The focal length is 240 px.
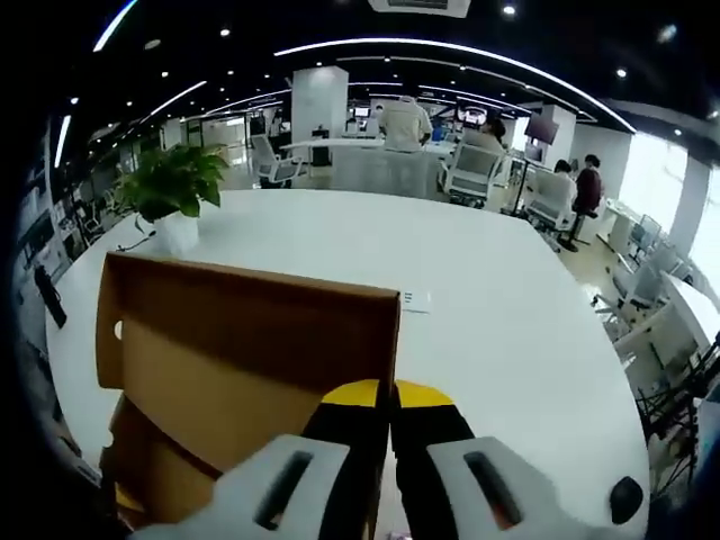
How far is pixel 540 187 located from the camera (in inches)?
81.38

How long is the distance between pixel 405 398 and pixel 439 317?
31.4 cm

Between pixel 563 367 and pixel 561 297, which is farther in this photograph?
pixel 561 297

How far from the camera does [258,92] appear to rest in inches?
157.48

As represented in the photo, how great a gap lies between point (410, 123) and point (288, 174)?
1.44 meters

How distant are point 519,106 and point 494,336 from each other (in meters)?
6.76

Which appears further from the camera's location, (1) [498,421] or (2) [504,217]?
(2) [504,217]

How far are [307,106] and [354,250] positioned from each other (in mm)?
5167

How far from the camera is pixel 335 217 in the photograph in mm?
704

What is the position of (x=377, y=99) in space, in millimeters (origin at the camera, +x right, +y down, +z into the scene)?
(-21, -4269, 4652)

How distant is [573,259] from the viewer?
231.7 cm

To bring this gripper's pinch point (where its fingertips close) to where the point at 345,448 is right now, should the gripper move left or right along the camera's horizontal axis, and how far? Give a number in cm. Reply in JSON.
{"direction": "left", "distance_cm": 2.1}

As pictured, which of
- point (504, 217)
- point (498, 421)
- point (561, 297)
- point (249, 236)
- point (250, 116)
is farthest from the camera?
point (250, 116)

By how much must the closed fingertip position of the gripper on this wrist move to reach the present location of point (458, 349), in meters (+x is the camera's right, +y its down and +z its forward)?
(0.111, 0.060, 0.210)

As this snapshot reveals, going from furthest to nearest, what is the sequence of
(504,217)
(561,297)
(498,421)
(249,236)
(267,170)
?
(267,170) → (504,217) → (249,236) → (561,297) → (498,421)

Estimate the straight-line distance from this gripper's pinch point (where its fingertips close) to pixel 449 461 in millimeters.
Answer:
77

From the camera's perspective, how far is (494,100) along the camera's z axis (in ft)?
13.89

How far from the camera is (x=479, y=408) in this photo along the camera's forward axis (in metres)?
0.26

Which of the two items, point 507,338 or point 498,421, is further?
point 507,338

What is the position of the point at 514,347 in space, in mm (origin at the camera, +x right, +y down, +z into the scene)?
(229, 122, 338)

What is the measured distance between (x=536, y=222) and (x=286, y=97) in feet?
18.82

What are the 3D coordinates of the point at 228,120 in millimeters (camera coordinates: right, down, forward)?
(-3651, -3754, 4027)

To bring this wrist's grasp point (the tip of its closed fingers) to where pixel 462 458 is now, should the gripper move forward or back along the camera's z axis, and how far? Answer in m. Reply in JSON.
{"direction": "back", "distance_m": 0.076}

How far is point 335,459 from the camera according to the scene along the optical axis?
0.05m

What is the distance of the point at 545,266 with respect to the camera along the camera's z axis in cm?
55.9

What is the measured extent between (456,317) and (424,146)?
2377mm

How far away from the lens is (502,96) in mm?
4112
